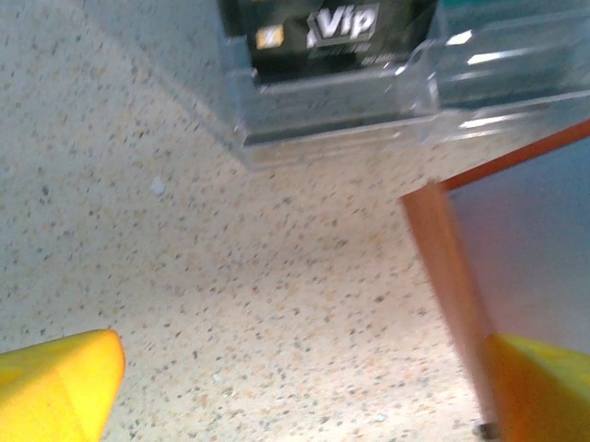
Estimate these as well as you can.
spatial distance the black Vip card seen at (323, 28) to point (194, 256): 5 in
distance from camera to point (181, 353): 8 in
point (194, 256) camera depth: 8 in
